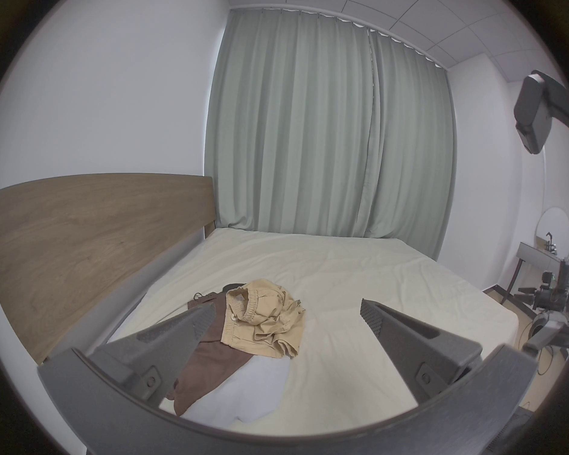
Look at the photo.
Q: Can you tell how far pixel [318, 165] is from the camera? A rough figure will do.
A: 52 in
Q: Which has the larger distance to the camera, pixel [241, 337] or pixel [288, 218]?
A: Pixel [288, 218]
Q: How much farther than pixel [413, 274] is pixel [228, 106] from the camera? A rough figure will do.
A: 11 in
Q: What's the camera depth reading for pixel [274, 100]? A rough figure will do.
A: 44 in
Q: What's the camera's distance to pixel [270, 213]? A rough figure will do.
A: 58 in
